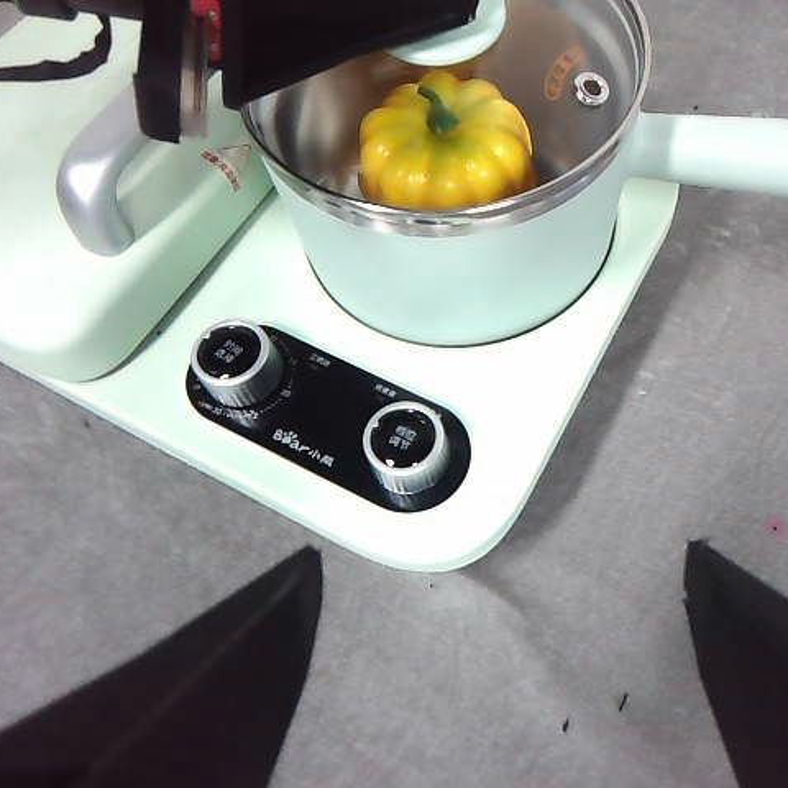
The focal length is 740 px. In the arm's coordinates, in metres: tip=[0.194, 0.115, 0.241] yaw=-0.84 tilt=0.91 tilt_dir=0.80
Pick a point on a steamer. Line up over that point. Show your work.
Steamer: at (455, 261)
Where the gripper would land: (543, 731)
Gap right in the picture ≈ -0.027 m
Gap up in the picture ≈ 0.147 m
Picture right, in the arm's axes = (cos(yaw), sin(yaw)) = (cos(-0.84), sin(-0.84)) = (0.667, -0.745)
Picture up, in the arm's axes = (-sin(yaw), cos(yaw)) = (0.745, 0.667)
Move = gap right × picture right + gap up × picture up = -0.027 × (0.667, -0.745) + 0.147 × (0.745, 0.667) = (0.092, 0.118) m
New position = tip + move = (0.194, 0.115) + (0.092, 0.118) = (0.286, 0.233) m
Length of the move = √(0.092² + 0.118²) = 0.150 m
Lined up to begin with (within 0.02 m)? 0.150 ≥ 0.02, so no
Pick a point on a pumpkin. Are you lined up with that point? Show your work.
Pumpkin: at (444, 145)
Where the gripper would land: (543, 731)
Gap right in the picture ≈ -0.036 m
Gap up in the picture ≈ 0.219 m
Picture right, in the arm's axes = (cos(yaw), sin(yaw)) = (cos(-0.84), sin(-0.84)) = (0.667, -0.745)
Picture up, in the arm's axes = (-sin(yaw), cos(yaw)) = (0.745, 0.667)
Move = gap right × picture right + gap up × picture up = -0.036 × (0.667, -0.745) + 0.219 × (0.745, 0.667) = (0.139, 0.173) m
New position = tip + move = (0.194, 0.115) + (0.139, 0.173) = (0.333, 0.288) m
Length of the move = √(0.139² + 0.173²) = 0.222 m
Lined up (within 0.02 m)? 0.222 ≥ 0.02, so no
